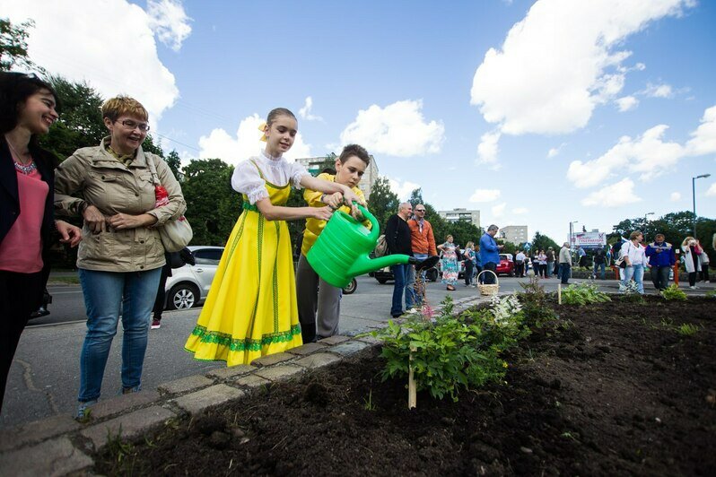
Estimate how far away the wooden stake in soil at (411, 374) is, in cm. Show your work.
Opposite edges: (412, 346), (412, 409)
Physical size ≈ 28.7 cm
Size in pixels = 409 - 346 = 63 px
Focal length ≈ 340 px
Depth = focal length × physical size / size in pixels = 340 × 28.7 / 63 = 154.9 cm
